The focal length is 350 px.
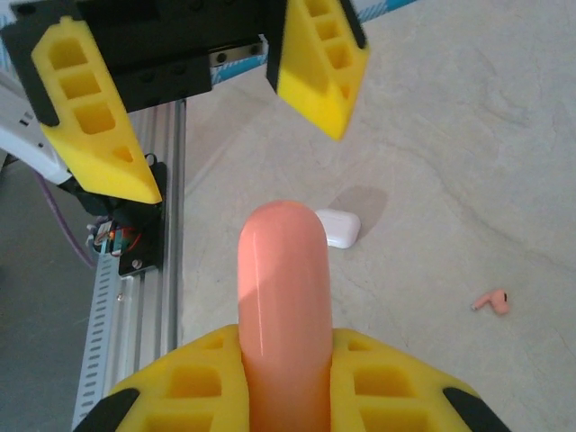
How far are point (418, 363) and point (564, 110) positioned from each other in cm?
47.8

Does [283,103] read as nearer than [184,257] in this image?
No

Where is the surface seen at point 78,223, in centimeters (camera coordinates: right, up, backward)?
(-35.6, -1.1, -61.0)

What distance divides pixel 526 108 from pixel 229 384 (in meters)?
0.50

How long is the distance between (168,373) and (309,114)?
127mm

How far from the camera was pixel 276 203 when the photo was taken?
82 mm

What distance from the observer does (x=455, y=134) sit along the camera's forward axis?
1.452 ft

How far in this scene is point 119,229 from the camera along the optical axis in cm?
51.8

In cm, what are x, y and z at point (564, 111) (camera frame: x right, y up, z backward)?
(32.7, 12.4, -40.8)

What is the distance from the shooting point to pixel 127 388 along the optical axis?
0.211 ft

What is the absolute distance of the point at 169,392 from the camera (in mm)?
63

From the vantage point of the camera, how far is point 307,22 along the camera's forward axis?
0.14m

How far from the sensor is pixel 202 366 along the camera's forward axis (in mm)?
71

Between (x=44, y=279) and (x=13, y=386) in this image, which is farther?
(x=44, y=279)

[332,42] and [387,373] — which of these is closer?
[387,373]

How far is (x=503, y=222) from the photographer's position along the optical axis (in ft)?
1.21

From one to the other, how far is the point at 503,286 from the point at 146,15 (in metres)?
0.37

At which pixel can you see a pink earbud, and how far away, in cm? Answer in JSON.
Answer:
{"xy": [492, 301], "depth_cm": 32.9}
